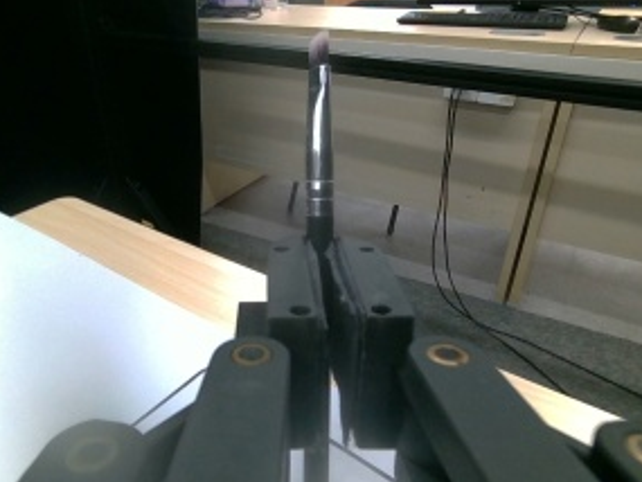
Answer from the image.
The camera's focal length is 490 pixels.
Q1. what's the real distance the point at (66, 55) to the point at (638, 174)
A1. About 50.6 in apart.

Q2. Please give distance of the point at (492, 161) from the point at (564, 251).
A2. My estimate is 24.3 in.

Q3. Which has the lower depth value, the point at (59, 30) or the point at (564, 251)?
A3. The point at (59, 30) is closest.

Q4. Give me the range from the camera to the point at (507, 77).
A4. Around 33.6 in.

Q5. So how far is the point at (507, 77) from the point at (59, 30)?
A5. I get 34.2 in.

